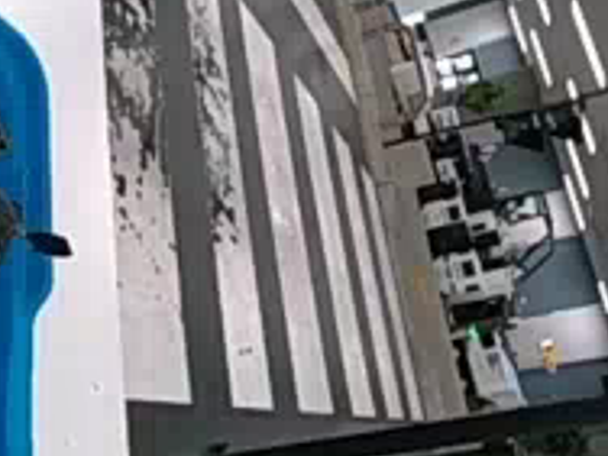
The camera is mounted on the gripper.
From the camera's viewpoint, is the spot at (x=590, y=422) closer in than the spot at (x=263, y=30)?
yes
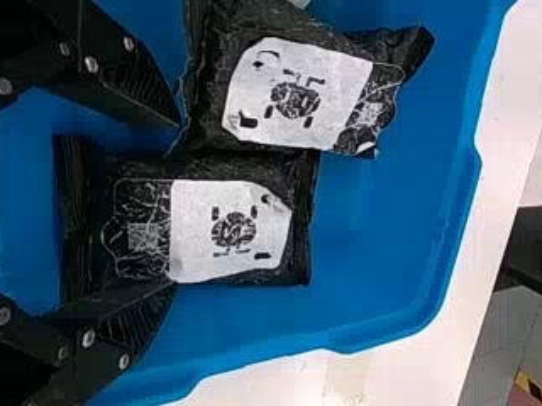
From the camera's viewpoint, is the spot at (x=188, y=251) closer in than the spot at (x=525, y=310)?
yes
